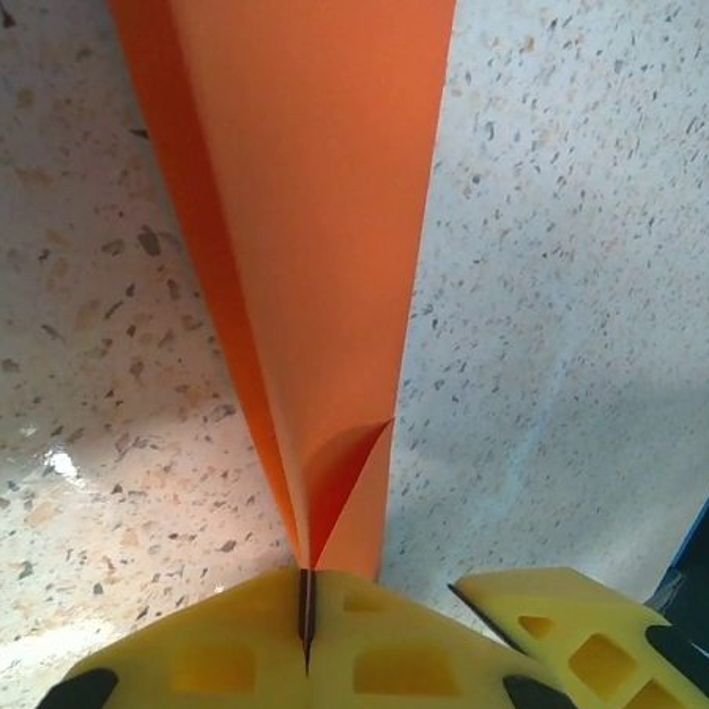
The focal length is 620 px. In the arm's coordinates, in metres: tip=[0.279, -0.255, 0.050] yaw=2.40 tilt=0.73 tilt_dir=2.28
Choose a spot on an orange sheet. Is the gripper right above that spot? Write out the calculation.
Orange sheet: at (292, 109)
Where the gripper would land: (173, 471)
Error right in the picture ≈ 0.028 m
Error up in the picture ≈ 0.063 m
Picture right, in the arm's axes = (cos(yaw), sin(yaw)) = (cos(2.40), sin(2.40)) = (-0.737, 0.675)
Picture up, in the arm's axes = (-sin(yaw), cos(yaw)) = (-0.675, -0.737)
Move = error right · picture right + error up · picture up = 0.028 · (-0.737, 0.675) + 0.063 · (-0.675, -0.737) = (-0.063, -0.028) m
New position = tip + move = (0.279, -0.255) + (-0.063, -0.028) = (0.216, -0.283) m
Length of the move = √((-0.063)² + (-0.028)²) = 0.069 m
Lined up (within 0.02 m)? 0.069 ≥ 0.02, so no
